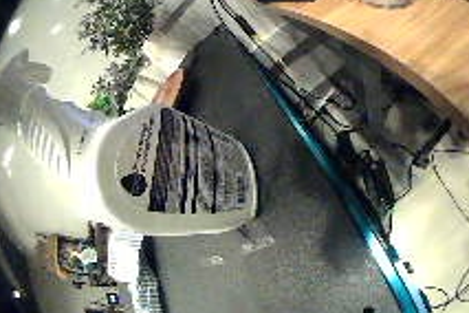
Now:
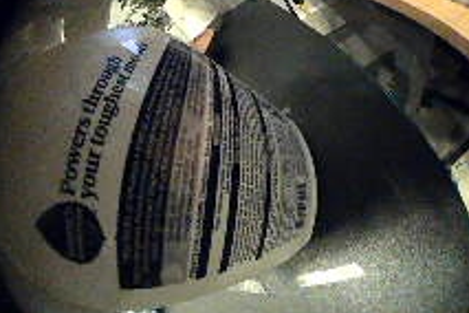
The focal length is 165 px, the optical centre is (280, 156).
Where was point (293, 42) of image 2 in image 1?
[238, 81]
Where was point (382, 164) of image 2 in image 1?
[281, 167]
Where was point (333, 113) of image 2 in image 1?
[256, 136]
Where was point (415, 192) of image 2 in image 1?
[301, 184]
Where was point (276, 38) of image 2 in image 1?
[228, 76]
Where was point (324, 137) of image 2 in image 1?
[250, 153]
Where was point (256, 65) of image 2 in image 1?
[215, 100]
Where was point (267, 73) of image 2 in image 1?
[221, 108]
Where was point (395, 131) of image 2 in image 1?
[290, 144]
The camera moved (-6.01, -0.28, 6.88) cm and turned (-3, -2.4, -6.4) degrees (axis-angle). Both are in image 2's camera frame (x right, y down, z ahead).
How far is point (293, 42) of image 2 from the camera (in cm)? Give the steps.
In image 1: (238, 81)
Lens distortion: too large to triangulate
Estimated depth: about 18.2 cm
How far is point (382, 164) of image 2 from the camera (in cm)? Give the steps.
In image 1: (281, 167)
Lens distortion: too large to triangulate
Estimated depth: about 9.9 cm
